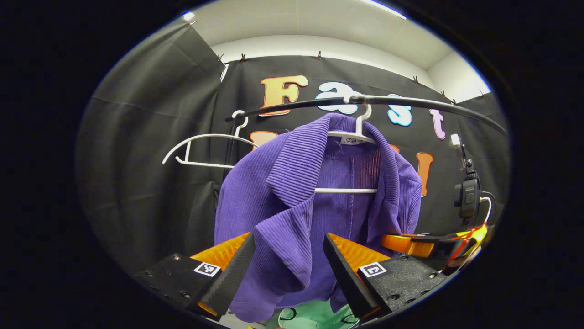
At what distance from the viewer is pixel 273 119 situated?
68.1 centimetres

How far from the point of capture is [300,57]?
0.69 metres

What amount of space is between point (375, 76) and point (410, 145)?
0.52m

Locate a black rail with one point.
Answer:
(410,101)

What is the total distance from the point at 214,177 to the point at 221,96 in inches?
22.74

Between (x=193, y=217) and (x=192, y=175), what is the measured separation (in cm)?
26.4

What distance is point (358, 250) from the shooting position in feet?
0.30

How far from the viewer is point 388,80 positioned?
60.5cm

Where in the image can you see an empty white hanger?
(200, 151)

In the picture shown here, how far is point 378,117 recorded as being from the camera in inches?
23.94

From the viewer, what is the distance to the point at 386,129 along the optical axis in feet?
1.97

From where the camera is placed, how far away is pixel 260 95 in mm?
706

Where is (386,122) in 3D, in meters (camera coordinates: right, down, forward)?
(0.483, -0.252, 0.600)

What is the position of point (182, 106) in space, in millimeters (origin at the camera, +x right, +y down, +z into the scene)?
(-565, -353, 535)

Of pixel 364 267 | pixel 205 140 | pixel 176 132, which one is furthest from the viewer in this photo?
pixel 205 140

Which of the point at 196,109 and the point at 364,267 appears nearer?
the point at 364,267

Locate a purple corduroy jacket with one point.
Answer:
(292, 183)

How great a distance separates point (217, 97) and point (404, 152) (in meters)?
1.14

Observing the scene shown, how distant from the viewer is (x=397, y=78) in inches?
23.31

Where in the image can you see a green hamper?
(319, 317)
